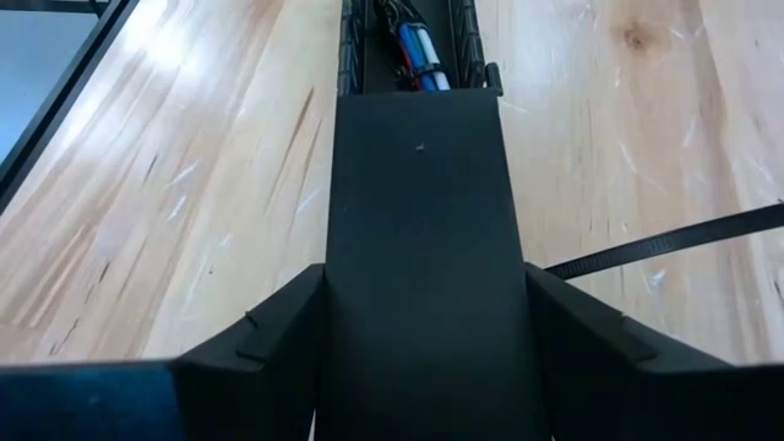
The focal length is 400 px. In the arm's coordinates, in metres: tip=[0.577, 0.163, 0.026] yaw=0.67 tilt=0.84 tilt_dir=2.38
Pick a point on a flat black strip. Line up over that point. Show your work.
Flat black strip: at (417, 245)
Spot straight below the gripper: (427, 288)
Gap right in the picture ≈ -0.002 m
Gap up in the picture ≈ 0.007 m
Picture right, in the arm's axes = (cos(yaw), sin(yaw)) = (cos(0.67), sin(0.67)) = (0.784, 0.621)
Picture up, in the arm's axes = (-sin(yaw), cos(yaw)) = (-0.621, 0.784)
Move = gap right × picture right + gap up × picture up = -0.002 × (0.784, 0.621) + 0.007 × (-0.621, 0.784) = (-0.006, 0.004) m
Goal = tip + move = (0.577, 0.163) + (-0.006, 0.004) = (0.571, 0.167) m
Distance to move = √((-0.006)² + 0.004²) = 0.007 m
Lined up already (within 0.02 m)? 0.007 < 0.02, so yes
